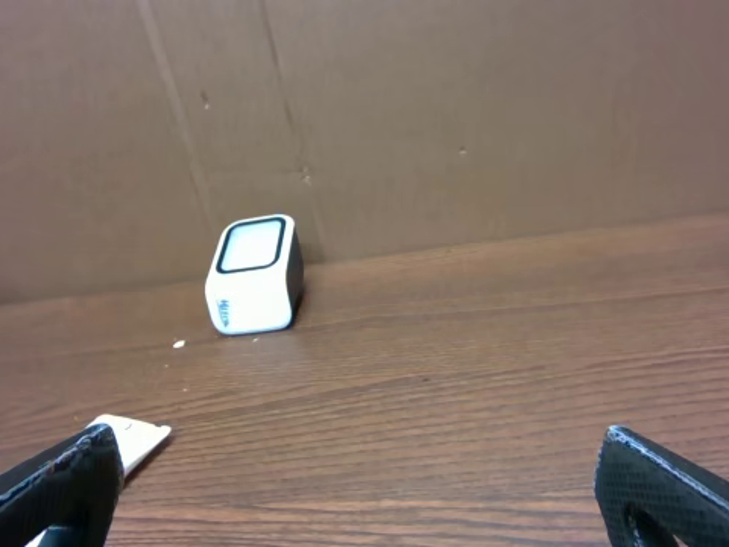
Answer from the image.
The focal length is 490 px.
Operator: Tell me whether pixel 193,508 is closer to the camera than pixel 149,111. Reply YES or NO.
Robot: YES
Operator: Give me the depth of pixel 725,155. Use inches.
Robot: approx. 22.0 inches
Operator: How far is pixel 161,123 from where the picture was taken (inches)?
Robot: approx. 24.2 inches
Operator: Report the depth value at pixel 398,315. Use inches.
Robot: approx. 20.1 inches
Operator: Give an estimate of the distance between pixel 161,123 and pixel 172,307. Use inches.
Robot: approx. 9.2 inches
